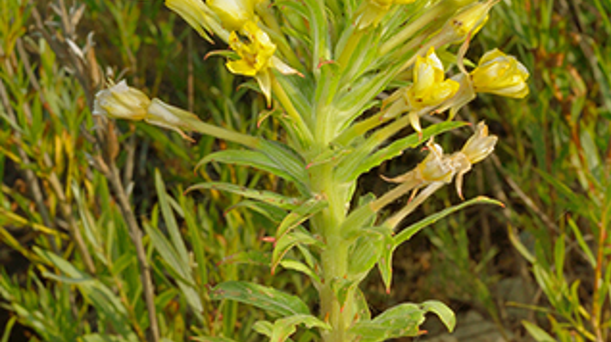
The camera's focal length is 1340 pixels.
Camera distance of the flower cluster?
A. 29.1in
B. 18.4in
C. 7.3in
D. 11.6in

B. 18.4in

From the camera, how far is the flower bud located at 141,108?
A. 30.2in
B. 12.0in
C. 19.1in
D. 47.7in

C. 19.1in

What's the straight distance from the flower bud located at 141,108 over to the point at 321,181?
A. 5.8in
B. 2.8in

B. 2.8in

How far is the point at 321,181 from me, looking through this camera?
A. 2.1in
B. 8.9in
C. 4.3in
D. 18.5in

D. 18.5in

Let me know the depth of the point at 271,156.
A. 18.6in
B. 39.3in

A. 18.6in

